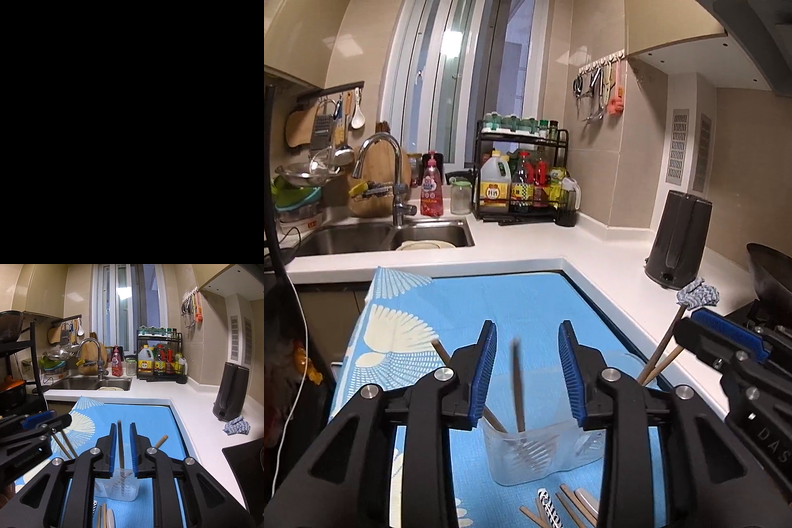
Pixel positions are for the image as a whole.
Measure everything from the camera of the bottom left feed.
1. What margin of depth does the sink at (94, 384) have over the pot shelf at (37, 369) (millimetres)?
roughly 406 millimeters
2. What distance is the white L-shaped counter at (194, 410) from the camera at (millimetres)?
roughly 533 millimeters
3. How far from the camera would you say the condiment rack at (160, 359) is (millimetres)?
roughly 980 millimeters
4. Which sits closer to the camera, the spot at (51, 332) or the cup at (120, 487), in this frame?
the cup at (120, 487)
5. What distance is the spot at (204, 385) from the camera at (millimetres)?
roughly 722 millimeters
